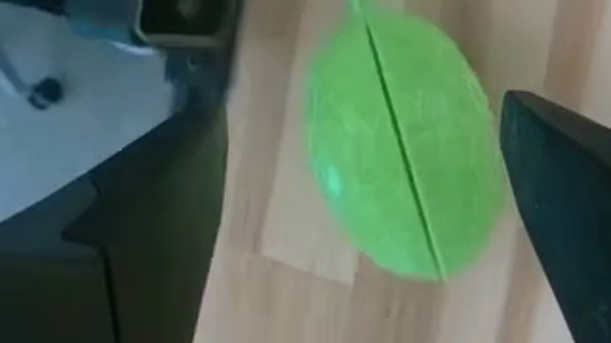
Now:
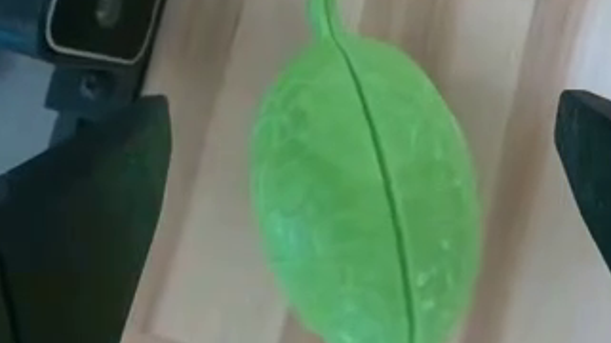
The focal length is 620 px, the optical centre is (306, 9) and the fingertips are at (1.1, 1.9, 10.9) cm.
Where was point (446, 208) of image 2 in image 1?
[454, 154]
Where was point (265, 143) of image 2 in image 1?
[310, 105]
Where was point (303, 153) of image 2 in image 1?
[334, 113]
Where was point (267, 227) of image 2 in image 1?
[322, 173]
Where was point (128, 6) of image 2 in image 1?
out of view
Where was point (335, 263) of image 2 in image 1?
[367, 202]
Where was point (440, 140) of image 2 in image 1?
[449, 99]
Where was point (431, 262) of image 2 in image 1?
[441, 200]
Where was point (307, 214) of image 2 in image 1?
[345, 163]
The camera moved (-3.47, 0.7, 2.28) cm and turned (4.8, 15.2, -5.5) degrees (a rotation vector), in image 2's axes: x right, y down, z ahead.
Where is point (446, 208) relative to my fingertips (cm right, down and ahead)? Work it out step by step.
Match in image 1: (454, 154)
Lens distortion: small
With the camera's turn undone = (454, 154) rotated by (-4.8, -15.2, 5.5) degrees = (271, 212)
Disparity in x = 271 − 446 = -175 px
Pixels from centre = 271 − 306 = -35 px
Depth = (focal length × move right − pixels from centre × move ahead) ÷ disparity = (620 × (-3.47) − (-35) × 2.28) ÷ (-175) = (-2151.4 − (-79.8)) ÷ (-175) = -2071.6 ÷ (-175) = 11.8 cm
Right of the camera = (x − centre x) × depth ÷ focal length = (446 − 306) × 11.8 ÷ 620 = 2.7 cm
Down from the camera = (y − centre y) × depth ÷ focal length = (208 − 9) × 11.8 ÷ 620 = 3.8 cm
From the fingertips = (right, down, depth) − fingertips = (2.7, 3.8, 11.8) − (1.1, 1.9, 10.9) = (1.6, 1.9, 0.9) cm
Is that point where the fingertips would close? no
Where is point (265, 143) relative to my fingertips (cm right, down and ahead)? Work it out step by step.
Match in image 1: (310, 105)
Lens distortion: small
With the camera's turn undone = (310, 105) rotated by (-4.8, -15.2, 5.5) degrees = (128, 156)
Disparity in x = 128 − 265 = -137 px
Pixels from centre = 128 − 306 = -178 px
Depth = (focal length × move right − pixels from centre × move ahead) ÷ disparity = (620 × (-3.47) − (-178) × 2.28) ÷ (-137) = (-2151.4 − (-405.84)) ÷ (-137) = -1745.56 ÷ (-137) = 12.7 cm
Right of the camera = (x − centre x) × depth ÷ focal length = (265 − 306) × 12.7 ÷ 620 = -0.8 cm
Down from the camera = (y − centre y) × depth ÷ focal length = (143 − 9) × 12.7 ÷ 620 = 2.7 cm
From the fingertips = (right, down, depth) − fingertips = (-0.8, 2.7, 12.7) − (1.1, 1.9, 10.9) = (-1.9, 0.8, 1.8) cm
Is that point where the fingertips would close? maybe
